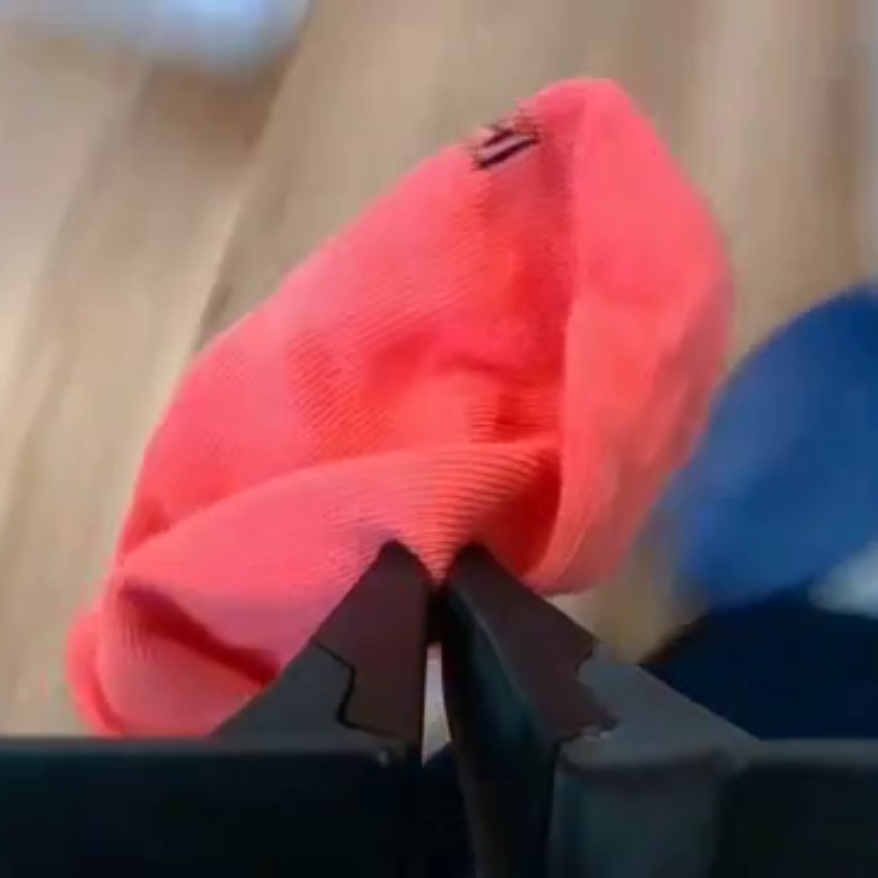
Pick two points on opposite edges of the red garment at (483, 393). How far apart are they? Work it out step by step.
Real span ~ 12.6 cm
Opposite edges: (91, 720), (704, 210)
Span in the image = sqrt((704 - 91)**2 + (720 - 210)**2) = 797 px
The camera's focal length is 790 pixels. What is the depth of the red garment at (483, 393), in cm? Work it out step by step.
Distance from the camera = focal length * real span / span in the image = 790 * 12.6 / 797 = 12.5 cm
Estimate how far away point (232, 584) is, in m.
0.112
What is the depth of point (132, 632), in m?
0.121
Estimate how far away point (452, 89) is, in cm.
24.6
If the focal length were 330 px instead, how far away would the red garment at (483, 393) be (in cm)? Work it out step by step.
Distance from the camera = focal length * real span / span in the image = 330 * 12.6 / 797 = 5.2 cm
